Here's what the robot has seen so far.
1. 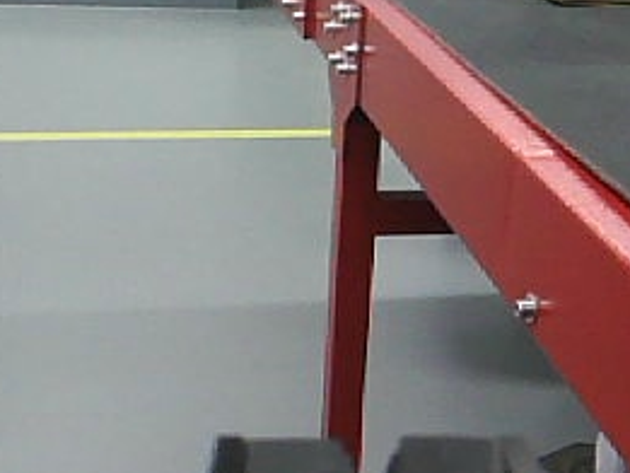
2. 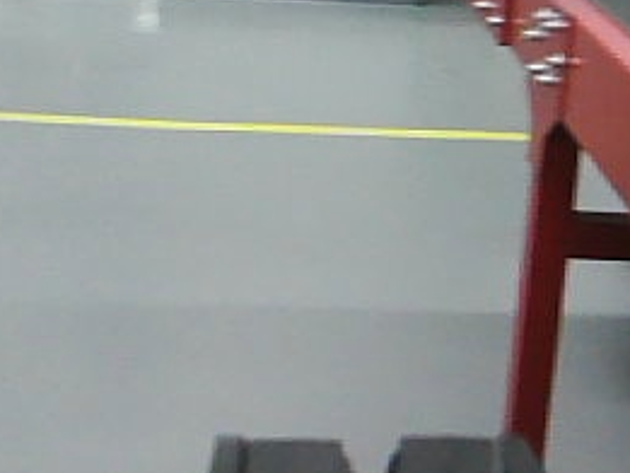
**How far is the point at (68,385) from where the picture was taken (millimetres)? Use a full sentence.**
In this image, the depth of the point at (68,385) is roughly 1845 mm.

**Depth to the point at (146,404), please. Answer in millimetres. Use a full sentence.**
The camera sees the point at (146,404) at a depth of 1801 mm.

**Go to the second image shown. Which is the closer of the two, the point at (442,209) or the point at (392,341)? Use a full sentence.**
The nearer to the camera, of the point at (442,209) and the point at (392,341), is the point at (392,341).

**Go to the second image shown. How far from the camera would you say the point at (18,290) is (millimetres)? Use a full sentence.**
From where the picture was taken, the point at (18,290) is about 2118 mm away.

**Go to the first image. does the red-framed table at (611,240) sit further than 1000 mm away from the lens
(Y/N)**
N

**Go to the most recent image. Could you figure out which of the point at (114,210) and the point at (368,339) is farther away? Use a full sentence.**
Given the point at (114,210) and the point at (368,339), the farther one from the lens is the point at (114,210).

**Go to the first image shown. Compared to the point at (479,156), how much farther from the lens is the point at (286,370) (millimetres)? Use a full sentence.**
The point at (286,370) sits deeper in the scene than the point at (479,156), by 1184 mm.

